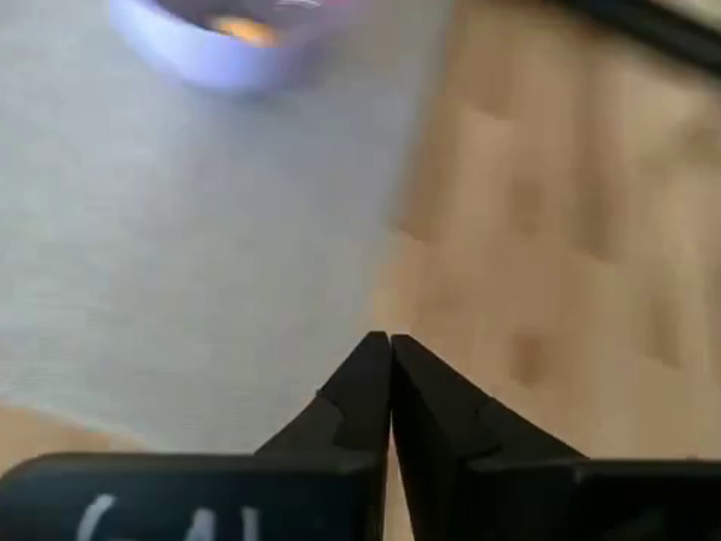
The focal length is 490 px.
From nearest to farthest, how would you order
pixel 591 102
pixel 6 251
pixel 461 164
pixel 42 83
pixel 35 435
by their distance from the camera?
pixel 35 435 < pixel 6 251 < pixel 42 83 < pixel 461 164 < pixel 591 102

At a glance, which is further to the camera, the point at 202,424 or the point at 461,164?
the point at 461,164

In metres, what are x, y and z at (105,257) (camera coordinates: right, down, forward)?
(-0.138, -0.007, 0.260)

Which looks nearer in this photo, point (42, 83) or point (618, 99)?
point (42, 83)

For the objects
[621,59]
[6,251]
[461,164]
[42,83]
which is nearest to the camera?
[6,251]

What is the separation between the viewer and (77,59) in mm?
308

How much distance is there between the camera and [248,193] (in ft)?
0.986

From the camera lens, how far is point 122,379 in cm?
23.7

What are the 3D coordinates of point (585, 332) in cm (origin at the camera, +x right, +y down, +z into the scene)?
(14.9, 4.1, 32.3)

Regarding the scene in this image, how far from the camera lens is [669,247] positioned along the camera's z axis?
0.378 meters

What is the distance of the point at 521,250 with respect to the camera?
33.9 centimetres

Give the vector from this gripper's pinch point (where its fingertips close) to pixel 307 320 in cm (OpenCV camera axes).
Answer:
(-3.9, 0.9, 16.6)

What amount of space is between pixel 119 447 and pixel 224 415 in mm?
50

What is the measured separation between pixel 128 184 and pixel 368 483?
0.287 m

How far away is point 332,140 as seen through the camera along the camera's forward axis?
0.335 metres

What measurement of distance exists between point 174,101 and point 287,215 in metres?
0.108

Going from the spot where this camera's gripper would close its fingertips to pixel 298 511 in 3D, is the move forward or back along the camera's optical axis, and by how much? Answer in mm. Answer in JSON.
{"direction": "back", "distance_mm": 74}

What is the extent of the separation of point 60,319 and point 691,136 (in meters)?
0.522

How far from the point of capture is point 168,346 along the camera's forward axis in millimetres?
250

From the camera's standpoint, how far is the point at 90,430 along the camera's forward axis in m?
0.225

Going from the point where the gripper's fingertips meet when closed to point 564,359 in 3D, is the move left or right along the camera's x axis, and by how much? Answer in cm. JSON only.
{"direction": "right", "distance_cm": 12.1}

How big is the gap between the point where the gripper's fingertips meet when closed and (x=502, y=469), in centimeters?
6.1

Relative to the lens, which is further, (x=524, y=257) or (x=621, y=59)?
(x=621, y=59)

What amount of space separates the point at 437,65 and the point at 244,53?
191mm

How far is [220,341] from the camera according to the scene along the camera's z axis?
25.8 centimetres

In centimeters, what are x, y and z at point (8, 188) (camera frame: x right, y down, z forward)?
(-19.3, -4.5, 26.1)
